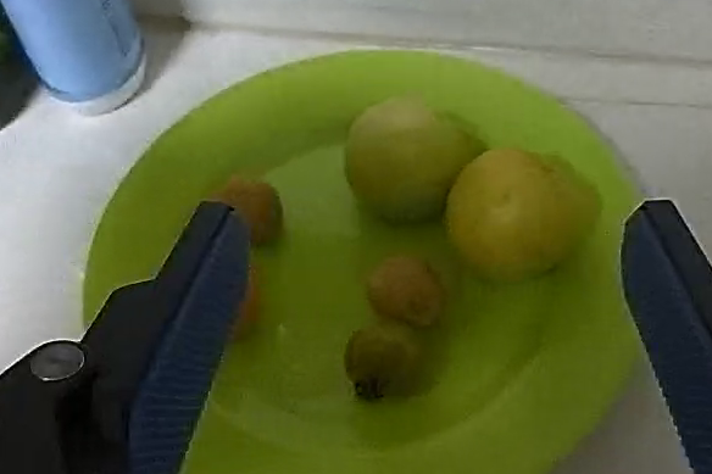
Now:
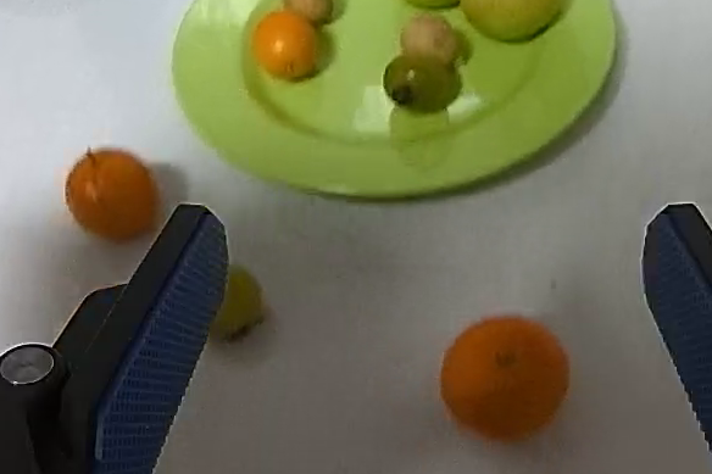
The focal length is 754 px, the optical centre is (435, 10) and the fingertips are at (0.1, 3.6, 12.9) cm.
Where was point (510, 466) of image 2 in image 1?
out of view
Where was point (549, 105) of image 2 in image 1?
[563, 388]
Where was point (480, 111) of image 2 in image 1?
[476, 397]
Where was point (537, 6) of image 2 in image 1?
[549, 254]
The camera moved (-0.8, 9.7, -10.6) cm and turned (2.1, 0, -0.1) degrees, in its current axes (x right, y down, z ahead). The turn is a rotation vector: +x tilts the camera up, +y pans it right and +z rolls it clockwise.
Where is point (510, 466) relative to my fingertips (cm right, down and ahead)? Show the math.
Same point in image 1: out of view, so can't triangulate
Depth by eye ≈ 21.6 cm
Right of the camera ≈ 2.5 cm
Down from the camera ≈ 15.1 cm
Offset = (right, down, depth) - fingertips = (2.5, 15.1, 21.6) - (0.1, 3.6, 12.9) = (2.4, 11.5, 8.7) cm
Between the fingers? no
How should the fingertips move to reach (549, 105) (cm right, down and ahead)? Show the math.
Same point in image 1: (563, 388)
Lens distortion: too large to triangulate
Depth by eye ≈ 32.7 cm
Right of the camera = (x - centre x) × depth / focal length = (549 - 435) × 32.7 / 754 = 4.9 cm
Down from the camera = (y - centre y) × depth / focal length = (105 - 10) × 32.7 / 754 = 4.1 cm
Offset = (right, down, depth) - fingertips = (4.9, 4.1, 32.7) - (0.1, 3.6, 12.9) = (4.8, 0.5, 19.8) cm
Between the fingers? no
